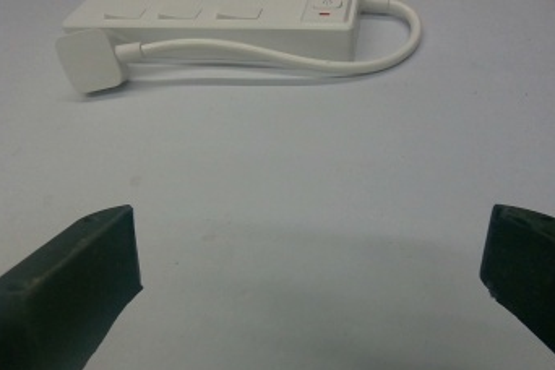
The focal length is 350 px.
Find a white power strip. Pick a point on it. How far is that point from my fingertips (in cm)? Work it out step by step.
Where the fingertips would meet: at (303, 214), depth ≈ 11.2 cm
White power strip: at (291, 33), depth ≈ 22.1 cm
Forward = object depth - fingertip depth = 22.1 - 11.2 = 10.9 cm
Right of the fingertips ≈ 0.1 cm
Down from the fingertips ≈ -10.8 cm
Straight-line distance = sqrt(forward^2 + right^2 + down^2) = sqrt(10.9^2 + 0.1^2 + (-10.8)^2) = 15.3 cm
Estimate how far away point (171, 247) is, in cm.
16.2
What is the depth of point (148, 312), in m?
0.14
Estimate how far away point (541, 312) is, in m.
0.07
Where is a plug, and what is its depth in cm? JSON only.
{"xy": [94, 68], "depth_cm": 22.8}
